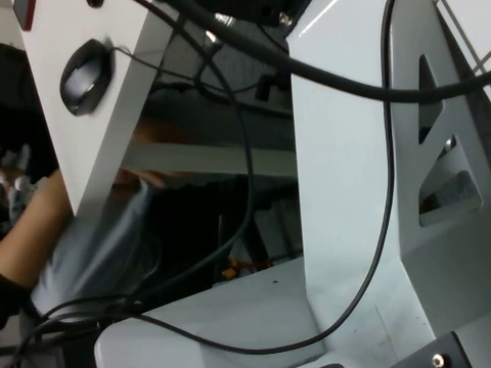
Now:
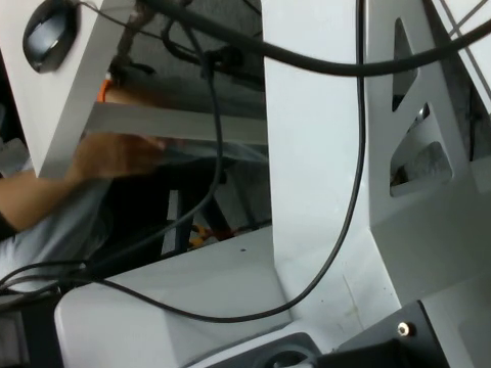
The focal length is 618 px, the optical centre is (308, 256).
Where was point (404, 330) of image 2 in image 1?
[439, 362]
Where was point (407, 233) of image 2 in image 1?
[438, 262]
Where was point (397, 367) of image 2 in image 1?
out of view
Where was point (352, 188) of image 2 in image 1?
[382, 218]
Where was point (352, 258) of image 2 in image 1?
[384, 288]
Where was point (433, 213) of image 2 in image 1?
[463, 240]
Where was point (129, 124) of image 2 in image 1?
[162, 161]
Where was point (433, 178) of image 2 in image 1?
[462, 206]
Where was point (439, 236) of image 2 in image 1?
[470, 264]
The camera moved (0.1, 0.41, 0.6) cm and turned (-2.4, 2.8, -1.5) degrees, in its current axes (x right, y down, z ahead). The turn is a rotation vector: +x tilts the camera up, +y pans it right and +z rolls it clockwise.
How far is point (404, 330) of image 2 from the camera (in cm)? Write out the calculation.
Match in image 1: (439, 362)
Lens distortion: small
Corrected for the turn = (439, 362) rotated by (2.4, -2.8, 1.5) degrees = (405, 338)
Disparity in y = 338 - 330 = 8 px, too small to triangulate
Depth: about 29.1 cm
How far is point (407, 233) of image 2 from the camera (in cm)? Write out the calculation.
Match in image 1: (438, 262)
Lens distortion: small
Corrected for the turn = (438, 262) rotated by (2.4, -2.8, 1.5) degrees = (407, 239)
Disparity in y = 239 - 233 = 6 px, too small to triangulate
Depth: about 44.3 cm
